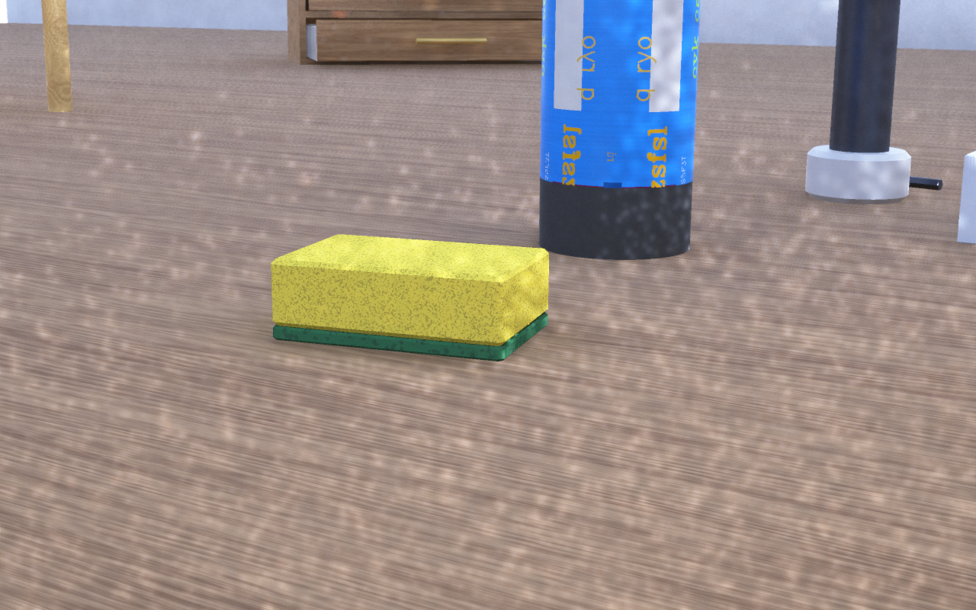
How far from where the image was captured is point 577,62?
735 mm

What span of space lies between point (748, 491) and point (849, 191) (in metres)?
0.594

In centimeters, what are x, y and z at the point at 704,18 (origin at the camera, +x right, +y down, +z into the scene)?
(64.1, -84.9, 402.3)

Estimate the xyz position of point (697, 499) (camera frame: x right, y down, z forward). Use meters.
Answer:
(0.061, 0.057, 0.397)

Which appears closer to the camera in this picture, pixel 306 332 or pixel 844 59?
pixel 306 332

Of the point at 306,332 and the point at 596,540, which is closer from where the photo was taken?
the point at 596,540

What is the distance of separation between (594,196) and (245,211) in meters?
0.271

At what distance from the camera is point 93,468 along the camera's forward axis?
0.419 metres

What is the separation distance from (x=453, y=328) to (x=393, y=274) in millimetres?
33

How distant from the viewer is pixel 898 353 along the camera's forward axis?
0.561 m

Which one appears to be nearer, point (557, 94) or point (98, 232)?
point (557, 94)

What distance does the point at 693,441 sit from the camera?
44.9 centimetres

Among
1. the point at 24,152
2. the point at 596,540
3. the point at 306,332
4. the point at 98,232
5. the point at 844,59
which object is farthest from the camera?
the point at 24,152

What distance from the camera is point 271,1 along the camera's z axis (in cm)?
485.7

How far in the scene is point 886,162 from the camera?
3.113ft

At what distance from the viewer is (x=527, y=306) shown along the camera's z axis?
22.36 inches

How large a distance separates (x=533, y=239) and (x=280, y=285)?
0.896 feet

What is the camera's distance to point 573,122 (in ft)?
2.441

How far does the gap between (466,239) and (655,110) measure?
0.473ft

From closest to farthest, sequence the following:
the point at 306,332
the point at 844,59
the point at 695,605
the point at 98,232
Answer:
the point at 695,605
the point at 306,332
the point at 98,232
the point at 844,59

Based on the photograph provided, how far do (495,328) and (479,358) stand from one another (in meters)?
0.015

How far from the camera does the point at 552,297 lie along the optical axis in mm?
657

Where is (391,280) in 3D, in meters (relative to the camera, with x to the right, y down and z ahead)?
(-0.039, -0.010, 0.550)
